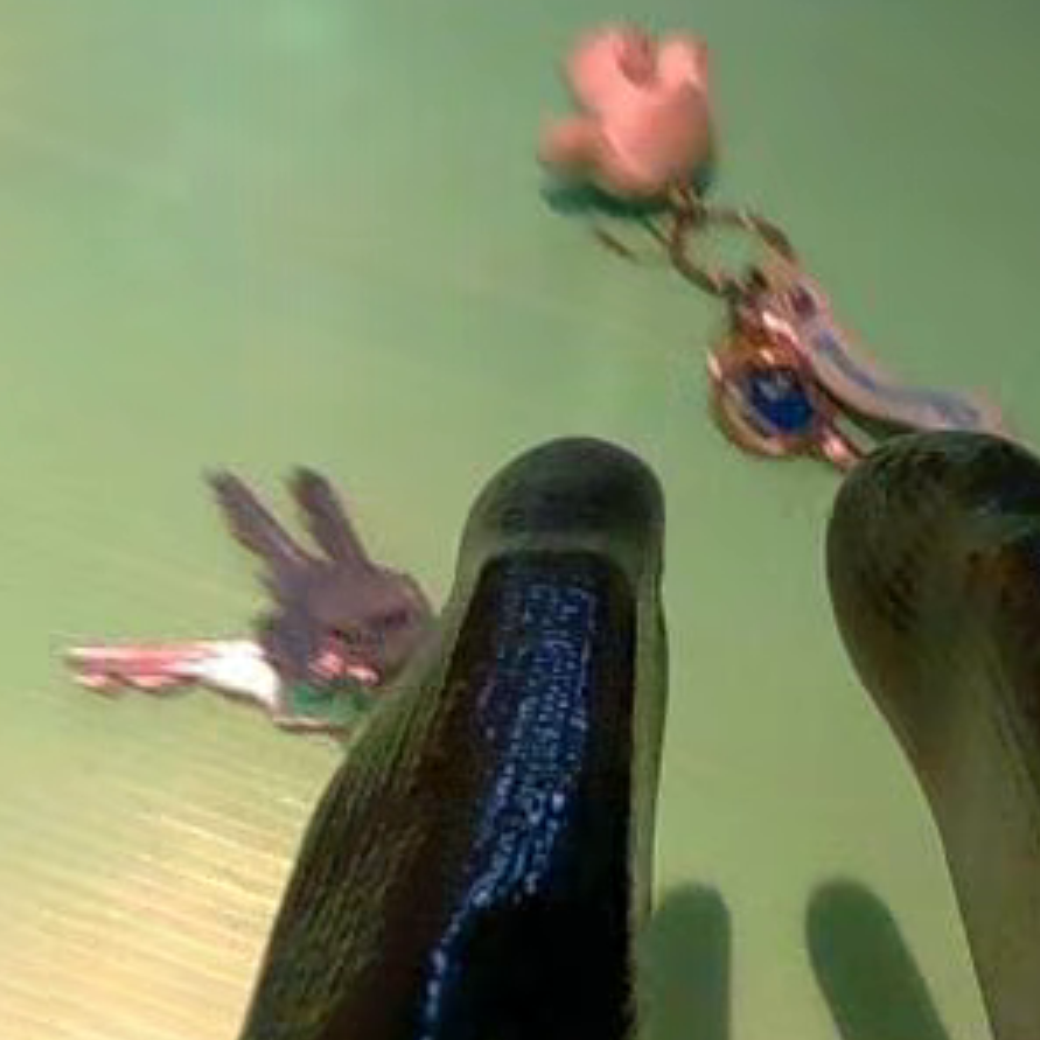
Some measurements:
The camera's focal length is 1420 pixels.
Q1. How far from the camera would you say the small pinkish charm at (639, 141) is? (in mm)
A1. 303 mm.

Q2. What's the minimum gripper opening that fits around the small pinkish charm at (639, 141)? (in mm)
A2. 31 mm.

